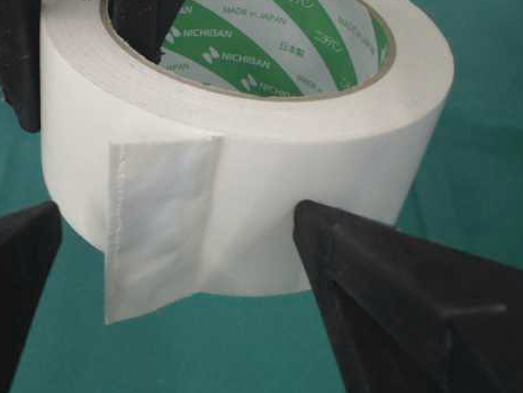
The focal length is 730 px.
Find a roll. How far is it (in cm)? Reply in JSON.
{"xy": [298, 86], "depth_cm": 23.3}
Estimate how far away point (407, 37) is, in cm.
18.8
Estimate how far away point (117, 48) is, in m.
0.169
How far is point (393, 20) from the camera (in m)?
0.195
